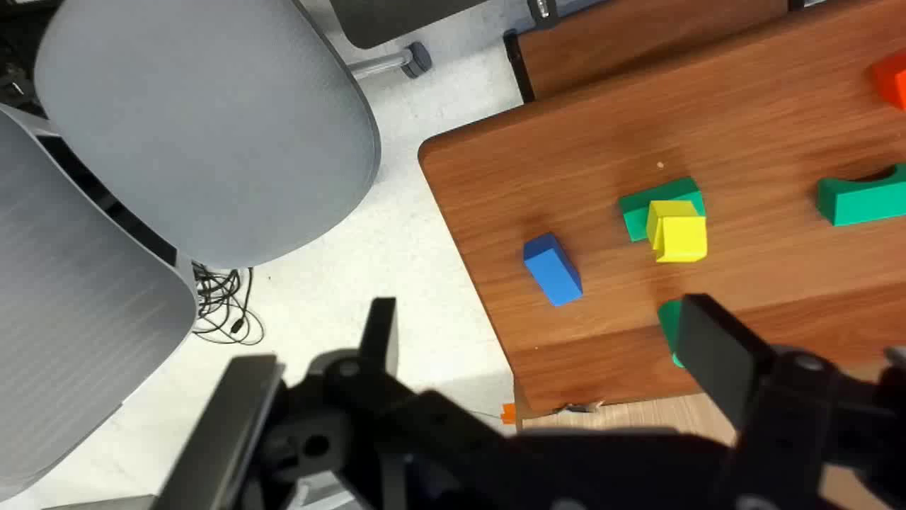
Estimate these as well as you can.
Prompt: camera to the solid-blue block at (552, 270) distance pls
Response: 46.4 centimetres.

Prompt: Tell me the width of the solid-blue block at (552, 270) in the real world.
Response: 3.4 centimetres.

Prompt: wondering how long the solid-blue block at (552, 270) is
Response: 6.6 centimetres.

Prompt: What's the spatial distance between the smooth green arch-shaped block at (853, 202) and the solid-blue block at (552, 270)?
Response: 23.6 centimetres.

